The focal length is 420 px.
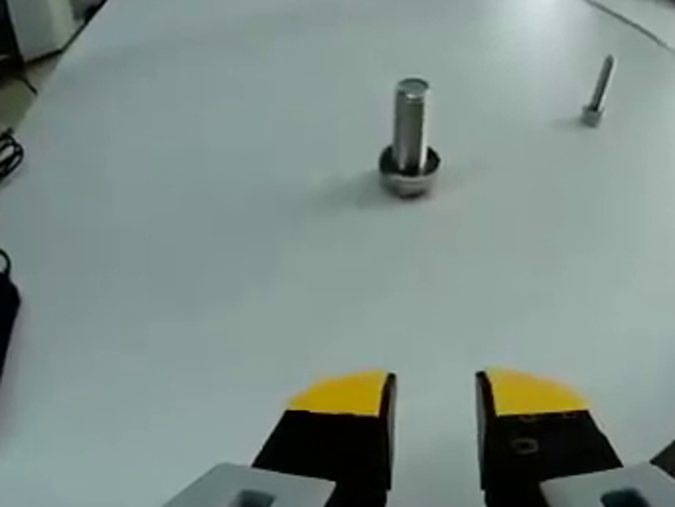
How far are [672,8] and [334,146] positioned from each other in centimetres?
82.5

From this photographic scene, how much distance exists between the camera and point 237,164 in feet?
0.906

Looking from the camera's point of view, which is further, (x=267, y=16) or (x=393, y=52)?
(x=267, y=16)

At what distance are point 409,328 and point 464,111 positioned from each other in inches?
7.55

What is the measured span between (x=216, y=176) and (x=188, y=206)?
2.9 cm

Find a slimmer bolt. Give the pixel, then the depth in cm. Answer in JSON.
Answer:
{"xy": [600, 89], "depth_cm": 25.8}

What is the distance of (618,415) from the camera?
14.9cm

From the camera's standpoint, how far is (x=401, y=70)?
1.132 ft

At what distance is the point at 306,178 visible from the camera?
0.863 ft

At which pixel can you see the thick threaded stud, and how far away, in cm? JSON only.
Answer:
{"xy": [409, 135], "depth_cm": 21.7}

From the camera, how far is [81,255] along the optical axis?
9.25 inches

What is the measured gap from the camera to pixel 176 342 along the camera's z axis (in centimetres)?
19.7

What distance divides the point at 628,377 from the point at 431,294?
10.8 cm

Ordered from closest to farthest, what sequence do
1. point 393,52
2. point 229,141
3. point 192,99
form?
point 229,141
point 192,99
point 393,52

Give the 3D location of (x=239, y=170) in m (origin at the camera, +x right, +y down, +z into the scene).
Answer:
(-0.067, -0.053, 0.273)

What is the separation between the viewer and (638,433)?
5.57 inches

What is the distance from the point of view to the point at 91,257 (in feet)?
0.765

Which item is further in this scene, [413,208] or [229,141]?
[229,141]

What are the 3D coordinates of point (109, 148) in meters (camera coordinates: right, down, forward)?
(-0.192, -0.075, 0.301)
